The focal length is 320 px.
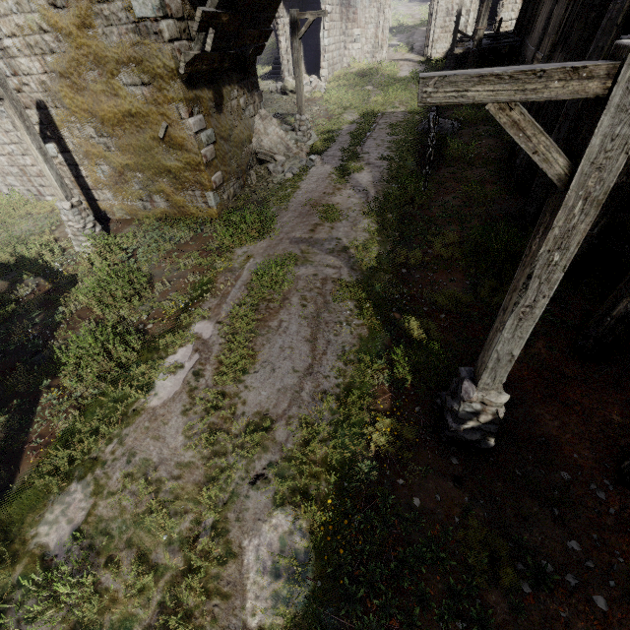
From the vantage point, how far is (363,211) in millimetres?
10031

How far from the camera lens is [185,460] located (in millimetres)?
5066

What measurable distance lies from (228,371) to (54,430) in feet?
11.4

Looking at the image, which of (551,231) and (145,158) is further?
(145,158)

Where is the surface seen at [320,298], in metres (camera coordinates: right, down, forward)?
(0.13, -0.39, 7.55)

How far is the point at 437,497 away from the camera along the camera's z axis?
177 inches

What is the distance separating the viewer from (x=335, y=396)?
5691 millimetres

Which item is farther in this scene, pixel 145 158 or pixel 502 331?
pixel 145 158

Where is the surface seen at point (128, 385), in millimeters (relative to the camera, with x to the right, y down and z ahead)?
(-3678, 1388, 6211)

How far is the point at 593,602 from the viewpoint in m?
3.61

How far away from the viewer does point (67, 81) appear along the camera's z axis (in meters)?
9.08

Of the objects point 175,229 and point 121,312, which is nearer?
point 121,312

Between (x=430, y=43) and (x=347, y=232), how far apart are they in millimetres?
25112

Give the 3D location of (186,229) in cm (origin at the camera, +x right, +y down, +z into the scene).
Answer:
(-440, -292, 1080)

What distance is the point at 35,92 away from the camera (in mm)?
9500

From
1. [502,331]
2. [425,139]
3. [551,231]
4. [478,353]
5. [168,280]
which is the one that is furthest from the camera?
[425,139]

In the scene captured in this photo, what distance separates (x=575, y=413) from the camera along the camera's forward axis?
205 inches

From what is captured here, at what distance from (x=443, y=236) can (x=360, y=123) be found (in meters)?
10.8

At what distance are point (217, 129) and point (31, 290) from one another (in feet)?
25.4

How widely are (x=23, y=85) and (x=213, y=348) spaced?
10.4 meters

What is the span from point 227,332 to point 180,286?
8.75 ft

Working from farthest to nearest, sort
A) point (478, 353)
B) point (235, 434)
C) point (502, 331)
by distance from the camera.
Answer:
point (478, 353), point (235, 434), point (502, 331)

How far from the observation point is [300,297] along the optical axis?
7.66 meters
